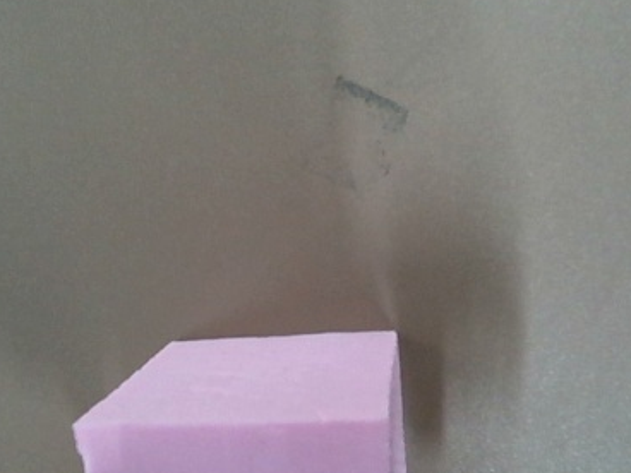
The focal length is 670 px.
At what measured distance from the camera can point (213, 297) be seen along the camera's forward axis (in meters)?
0.18

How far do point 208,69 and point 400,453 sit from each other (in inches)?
4.31

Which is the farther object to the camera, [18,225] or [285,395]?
[18,225]

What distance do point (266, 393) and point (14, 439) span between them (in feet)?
0.34

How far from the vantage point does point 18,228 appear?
0.602 ft

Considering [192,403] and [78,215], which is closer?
[192,403]

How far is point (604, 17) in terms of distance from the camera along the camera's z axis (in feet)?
0.52

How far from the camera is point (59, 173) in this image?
0.18 m

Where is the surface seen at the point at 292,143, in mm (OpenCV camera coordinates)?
(-6, -23, 172)

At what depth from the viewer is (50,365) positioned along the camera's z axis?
18.7 cm

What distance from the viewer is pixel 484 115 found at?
0.17m

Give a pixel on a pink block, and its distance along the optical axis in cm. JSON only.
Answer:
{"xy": [252, 470], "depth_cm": 11.6}

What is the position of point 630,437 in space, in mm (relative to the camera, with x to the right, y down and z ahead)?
(82, 52, 169)

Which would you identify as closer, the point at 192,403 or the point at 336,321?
the point at 192,403

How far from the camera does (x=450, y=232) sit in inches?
6.66

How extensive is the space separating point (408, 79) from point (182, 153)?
61 mm

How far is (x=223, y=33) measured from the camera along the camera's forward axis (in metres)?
0.17

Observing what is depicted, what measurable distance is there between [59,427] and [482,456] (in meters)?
0.12
